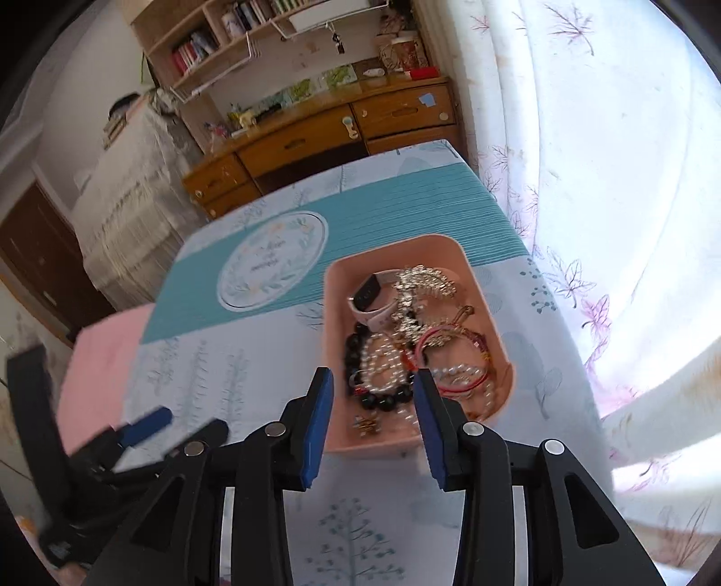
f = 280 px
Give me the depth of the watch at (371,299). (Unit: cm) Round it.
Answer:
Approx. 27 cm.
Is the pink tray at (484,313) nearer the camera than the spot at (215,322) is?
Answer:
Yep.
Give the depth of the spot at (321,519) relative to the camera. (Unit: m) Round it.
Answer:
Approx. 0.17 m.
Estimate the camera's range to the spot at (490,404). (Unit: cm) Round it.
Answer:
Approx. 18 cm.
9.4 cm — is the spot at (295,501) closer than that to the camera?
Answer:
Nope.
